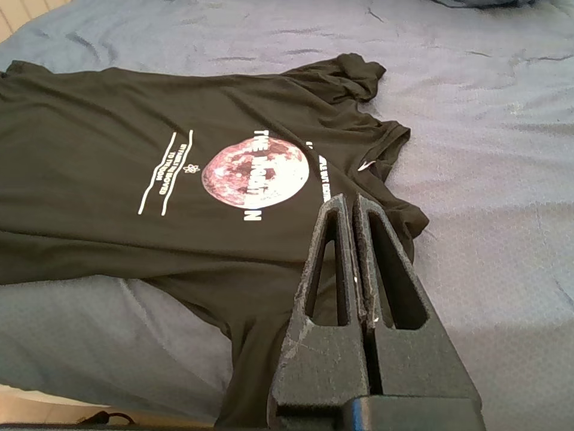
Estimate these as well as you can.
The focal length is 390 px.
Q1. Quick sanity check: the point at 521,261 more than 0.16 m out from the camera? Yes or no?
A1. yes

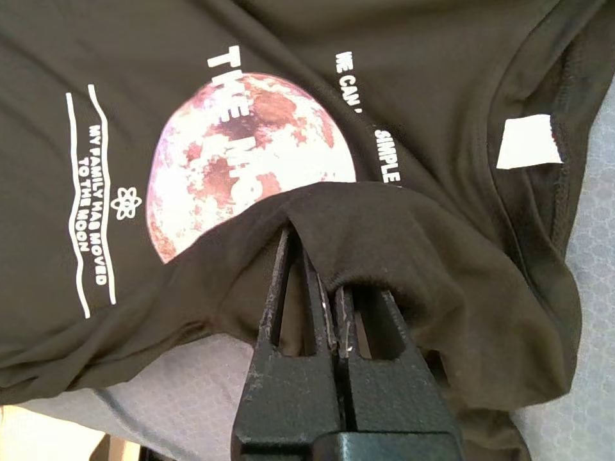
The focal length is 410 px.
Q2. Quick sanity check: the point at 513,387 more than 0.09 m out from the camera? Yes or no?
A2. yes

